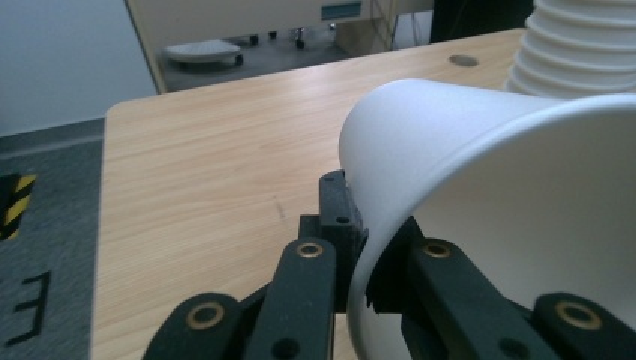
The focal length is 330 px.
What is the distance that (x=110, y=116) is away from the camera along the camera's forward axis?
0.416m

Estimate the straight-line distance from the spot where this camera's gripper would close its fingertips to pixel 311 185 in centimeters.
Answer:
20.7

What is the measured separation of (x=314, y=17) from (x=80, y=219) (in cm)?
128.0

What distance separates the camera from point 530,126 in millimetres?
65

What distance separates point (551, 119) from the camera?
0.212ft

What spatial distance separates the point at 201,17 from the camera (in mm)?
1361

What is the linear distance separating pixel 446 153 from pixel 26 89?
1.677m

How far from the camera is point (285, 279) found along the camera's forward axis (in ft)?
0.208

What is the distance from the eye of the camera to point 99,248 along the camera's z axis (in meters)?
0.267

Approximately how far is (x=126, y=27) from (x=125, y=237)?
1307 millimetres

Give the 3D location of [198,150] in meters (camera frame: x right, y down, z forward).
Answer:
(-0.133, -0.033, 0.361)

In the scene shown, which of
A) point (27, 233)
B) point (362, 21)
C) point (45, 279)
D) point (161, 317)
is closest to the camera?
point (161, 317)

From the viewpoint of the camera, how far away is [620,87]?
0.236 metres

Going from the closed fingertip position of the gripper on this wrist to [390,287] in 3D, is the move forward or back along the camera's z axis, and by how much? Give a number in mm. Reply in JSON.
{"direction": "back", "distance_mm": 32}

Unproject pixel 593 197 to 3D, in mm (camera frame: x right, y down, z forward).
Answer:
(91, 6, 107)

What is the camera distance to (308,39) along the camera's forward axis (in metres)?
2.287

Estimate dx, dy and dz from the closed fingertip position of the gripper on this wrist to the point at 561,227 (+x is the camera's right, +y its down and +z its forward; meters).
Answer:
(0.084, 0.011, 0.010)

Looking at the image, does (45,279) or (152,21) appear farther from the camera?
(152,21)

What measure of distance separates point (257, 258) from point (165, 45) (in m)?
1.425

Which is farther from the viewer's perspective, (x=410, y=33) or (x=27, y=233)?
(x=410, y=33)

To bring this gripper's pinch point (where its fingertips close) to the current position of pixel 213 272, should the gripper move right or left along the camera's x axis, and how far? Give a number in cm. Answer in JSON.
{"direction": "left", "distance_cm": 8.9}

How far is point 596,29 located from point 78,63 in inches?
61.79

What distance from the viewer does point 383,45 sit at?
5.876ft

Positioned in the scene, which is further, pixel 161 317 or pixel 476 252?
pixel 161 317

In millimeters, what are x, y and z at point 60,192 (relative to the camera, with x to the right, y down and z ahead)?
(-941, 46, 1179)

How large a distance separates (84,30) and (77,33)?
28 millimetres

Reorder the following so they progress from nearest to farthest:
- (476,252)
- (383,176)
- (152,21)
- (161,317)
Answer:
1. (383,176)
2. (476,252)
3. (161,317)
4. (152,21)
